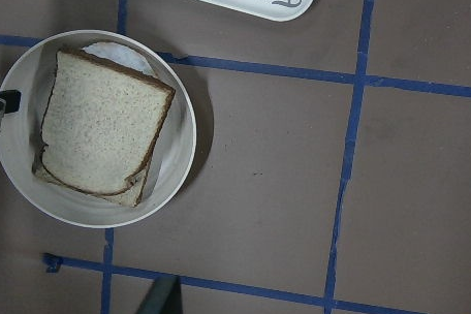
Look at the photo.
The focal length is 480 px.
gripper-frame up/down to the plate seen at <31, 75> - Up by 5.7 cm
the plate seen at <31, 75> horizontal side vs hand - Left
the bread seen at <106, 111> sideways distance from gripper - Left by 18.9 cm
